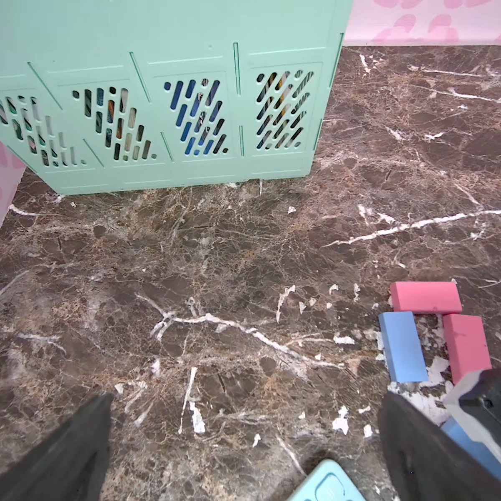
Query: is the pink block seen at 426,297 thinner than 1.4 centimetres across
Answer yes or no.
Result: No
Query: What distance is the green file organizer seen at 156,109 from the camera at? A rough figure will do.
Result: From where the picture was taken, the green file organizer seen at 156,109 is about 26 centimetres away.
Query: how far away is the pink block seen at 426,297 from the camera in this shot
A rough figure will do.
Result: Seen from the camera, the pink block seen at 426,297 lies at a depth of 28 centimetres.
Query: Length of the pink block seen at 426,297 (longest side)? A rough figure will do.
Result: The overall length of the pink block seen at 426,297 works out to 7 centimetres.
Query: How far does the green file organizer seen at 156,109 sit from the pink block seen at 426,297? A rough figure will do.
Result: Measured point to point, the pink block seen at 426,297 and the green file organizer seen at 156,109 are 31 centimetres apart.
